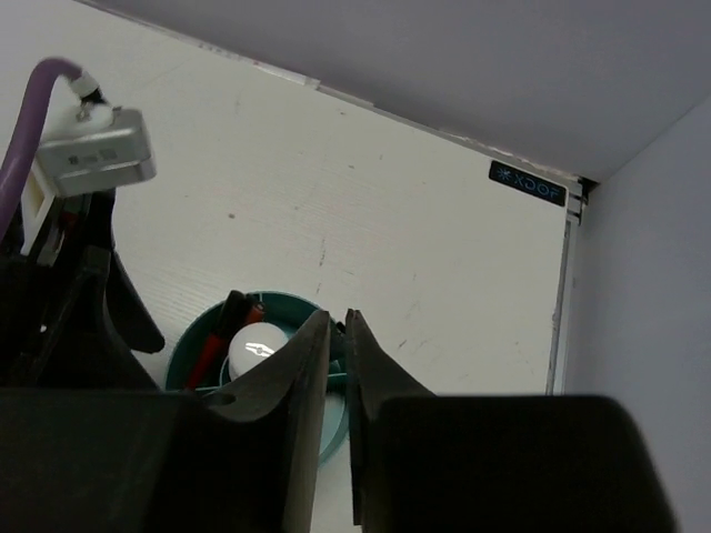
Range to the spot at (452, 388)?
45.1 cm
How much distance separates the camera from the spot at (684, 168)?
44.8 cm
Give me the range from the camera to the spot at (302, 317).
39.8 cm
I need to know: is the spot at (147, 381) nearer the camera than the spot at (339, 338) is?
Yes
Give the 3D distance separating the spot at (100, 67) and the spot at (147, 381).
47.0 cm
How far back from the lens is the spot at (599, 270)?
53.2 cm
Could you work out the distance between the spot at (684, 168) and the spot at (302, 317)?
42.2 cm
